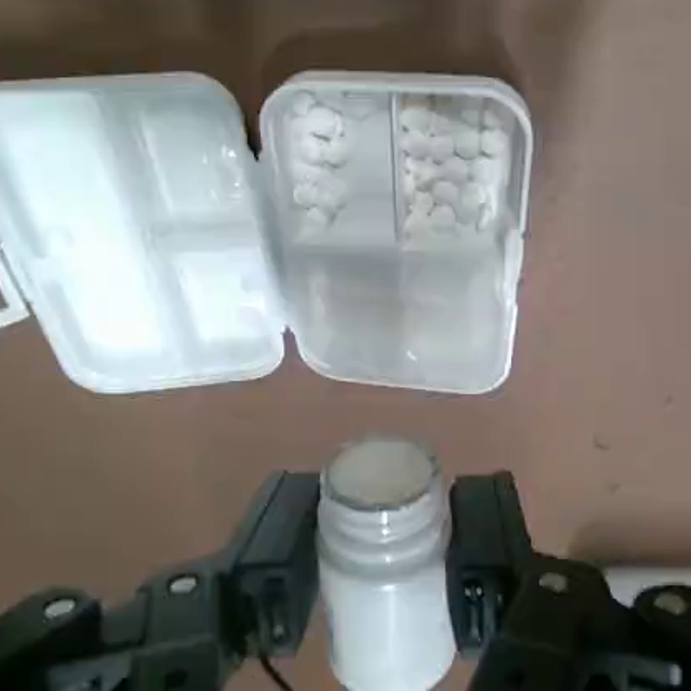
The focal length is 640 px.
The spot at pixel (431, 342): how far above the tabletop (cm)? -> 2.0
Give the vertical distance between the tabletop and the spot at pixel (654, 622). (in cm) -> 13.8
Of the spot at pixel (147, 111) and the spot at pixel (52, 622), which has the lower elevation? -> spot at pixel (147, 111)
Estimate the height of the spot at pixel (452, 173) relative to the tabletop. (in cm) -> 1.6
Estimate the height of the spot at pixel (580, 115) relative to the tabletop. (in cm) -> 0.0
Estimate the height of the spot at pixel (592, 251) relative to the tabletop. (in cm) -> 0.0
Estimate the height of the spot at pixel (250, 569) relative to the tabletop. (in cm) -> 12.4
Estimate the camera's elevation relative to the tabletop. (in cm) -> 18.0
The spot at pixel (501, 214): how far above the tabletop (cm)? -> 2.0
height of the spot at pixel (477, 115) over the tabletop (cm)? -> 2.0
